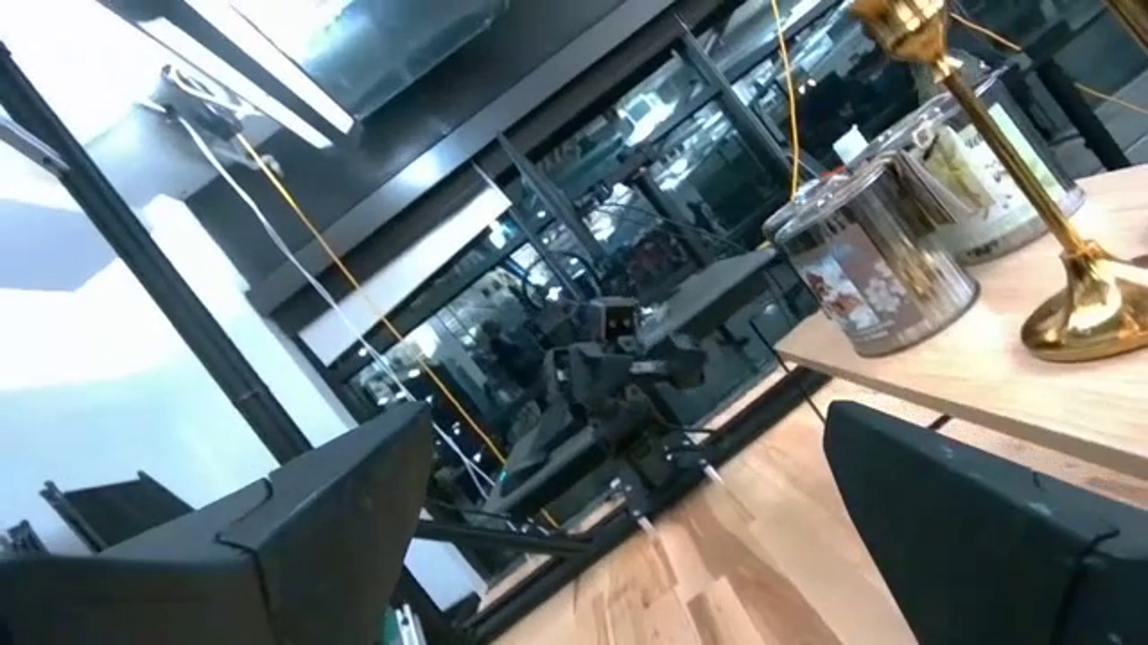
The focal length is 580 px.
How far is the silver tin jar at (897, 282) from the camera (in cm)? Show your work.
Physical size ≈ 9.5 cm
Edge pixels: (834, 193), (933, 332)
Size in pixels = √((933 - 834)² + (332 - 193)²) = 171 px
Depth = focal length · physical size / size in pixels = 580 · 9.5 / 171 = 32.2 cm
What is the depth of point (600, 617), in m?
0.634
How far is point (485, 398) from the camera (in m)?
4.084
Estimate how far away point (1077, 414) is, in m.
0.197
